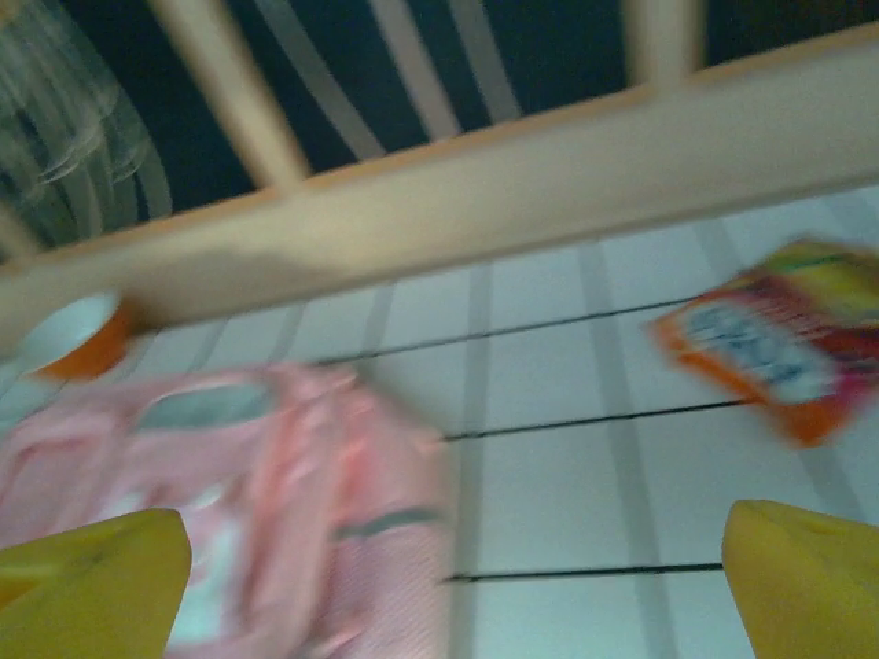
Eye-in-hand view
The remaining forward travel before the fingers are even with the bag @ column 234, row 508 is 156 mm.
The side offset from the fingertips to the bag @ column 234, row 508 works out to 116 mm left.
